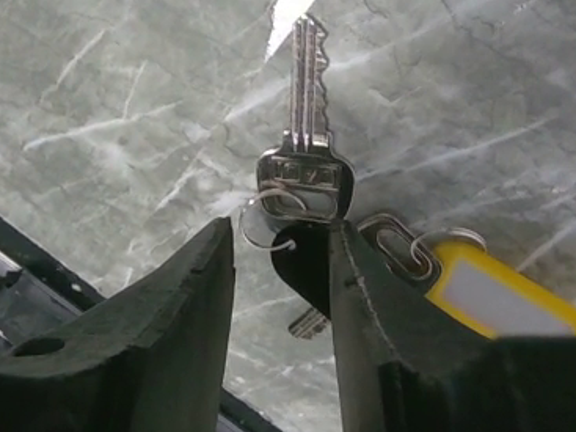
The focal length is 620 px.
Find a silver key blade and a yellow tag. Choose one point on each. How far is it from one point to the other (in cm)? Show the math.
Silver key blade: pixel (308, 132), depth ≈ 14.9 cm
Yellow tag: pixel (479, 289), depth ≈ 14.8 cm
Difference across the image ≈ 5.6 cm
Depth difference = 14.9 - 14.8 = 0.1 cm
Total distance = sqrt(difference across the image^2 + depth difference^2) = sqrt(5.6^2 + 0.1^2) = 5.6 cm
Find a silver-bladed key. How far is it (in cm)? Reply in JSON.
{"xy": [305, 167], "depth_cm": 15.0}
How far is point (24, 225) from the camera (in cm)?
19.2
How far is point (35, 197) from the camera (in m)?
0.185
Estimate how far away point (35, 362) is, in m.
0.066
